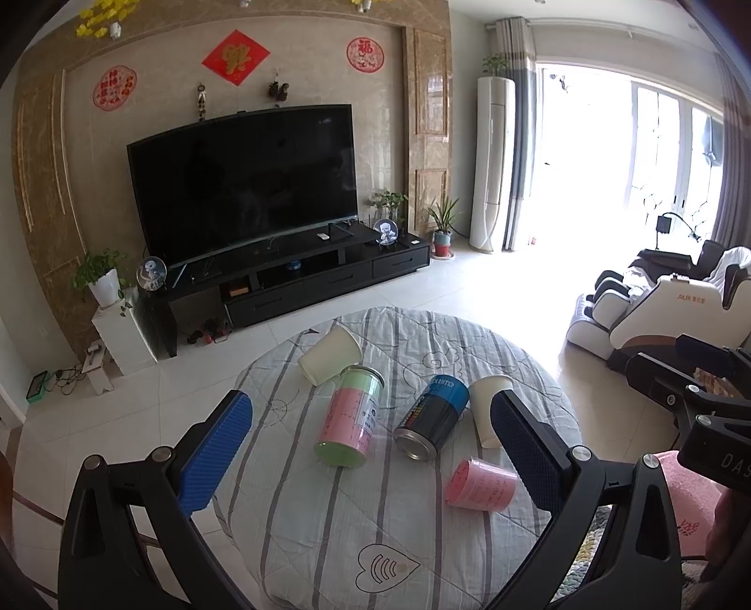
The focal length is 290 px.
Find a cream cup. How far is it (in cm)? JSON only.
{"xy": [331, 354], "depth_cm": 44.6}
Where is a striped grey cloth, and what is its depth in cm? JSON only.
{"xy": [291, 530], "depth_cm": 25.6}
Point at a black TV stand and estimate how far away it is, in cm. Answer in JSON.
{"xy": [301, 282], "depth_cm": 176.9}
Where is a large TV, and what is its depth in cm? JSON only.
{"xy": [244, 183], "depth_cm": 149.6}
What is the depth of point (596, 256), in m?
2.333
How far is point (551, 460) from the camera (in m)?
0.063
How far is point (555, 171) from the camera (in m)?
2.469
